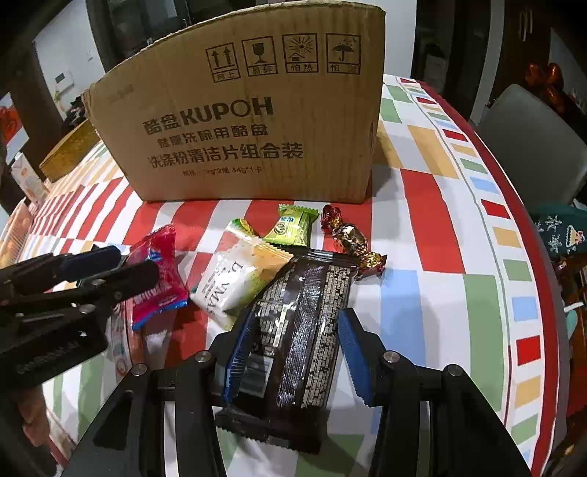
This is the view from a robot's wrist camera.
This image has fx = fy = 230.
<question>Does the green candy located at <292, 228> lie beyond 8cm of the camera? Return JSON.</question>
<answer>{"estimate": true}</answer>
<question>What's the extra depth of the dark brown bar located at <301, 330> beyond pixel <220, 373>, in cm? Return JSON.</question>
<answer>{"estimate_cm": 4.9}</answer>
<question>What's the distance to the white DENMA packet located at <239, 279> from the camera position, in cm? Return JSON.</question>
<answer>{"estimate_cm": 12.3}</answer>
